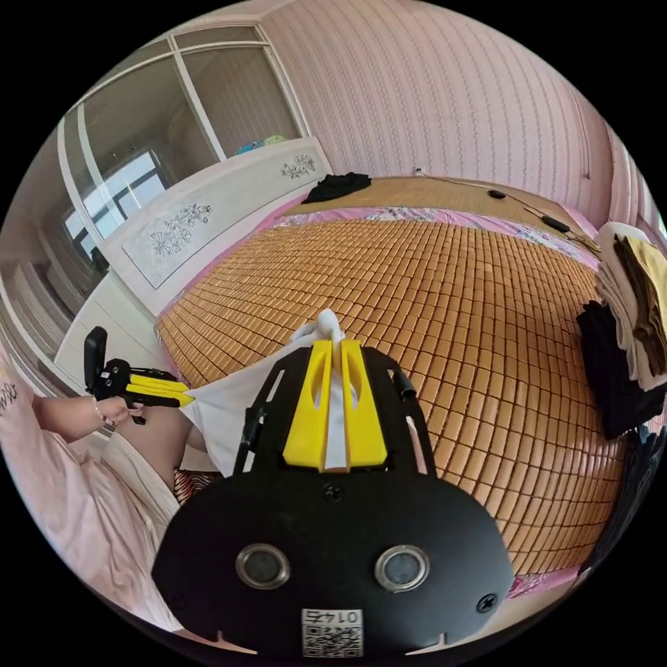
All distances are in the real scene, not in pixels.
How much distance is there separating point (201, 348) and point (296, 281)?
387 millimetres

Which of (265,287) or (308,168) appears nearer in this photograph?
(265,287)

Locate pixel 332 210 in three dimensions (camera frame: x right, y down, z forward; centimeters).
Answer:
(-0.7, -80.2, 105.4)

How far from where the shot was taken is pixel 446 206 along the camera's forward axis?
75.9 centimetres

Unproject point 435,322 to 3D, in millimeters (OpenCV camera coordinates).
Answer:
(221, -37, 386)

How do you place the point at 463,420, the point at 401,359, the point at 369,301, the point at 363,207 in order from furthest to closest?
the point at 363,207, the point at 369,301, the point at 401,359, the point at 463,420

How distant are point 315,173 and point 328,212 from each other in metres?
1.03

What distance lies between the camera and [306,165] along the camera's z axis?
143.0 centimetres

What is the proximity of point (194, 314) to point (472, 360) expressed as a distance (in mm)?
977

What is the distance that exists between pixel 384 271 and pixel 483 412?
1.453 ft

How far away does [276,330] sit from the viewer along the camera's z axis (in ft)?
1.61

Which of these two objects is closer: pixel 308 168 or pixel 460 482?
pixel 460 482

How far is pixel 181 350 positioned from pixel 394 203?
1.24 metres

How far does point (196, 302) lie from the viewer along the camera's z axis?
0.80 m

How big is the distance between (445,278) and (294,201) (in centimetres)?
156.2

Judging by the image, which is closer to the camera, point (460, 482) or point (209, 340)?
point (460, 482)

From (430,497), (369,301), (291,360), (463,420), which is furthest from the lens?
(369,301)

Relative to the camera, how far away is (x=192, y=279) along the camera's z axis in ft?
3.47

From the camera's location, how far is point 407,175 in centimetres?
137.8

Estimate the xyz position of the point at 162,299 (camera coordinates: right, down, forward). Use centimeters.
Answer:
(-108.8, -25.4, 94.2)

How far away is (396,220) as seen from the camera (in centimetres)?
75.0

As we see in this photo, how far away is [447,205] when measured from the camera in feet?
2.51

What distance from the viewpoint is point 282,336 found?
18.52 inches
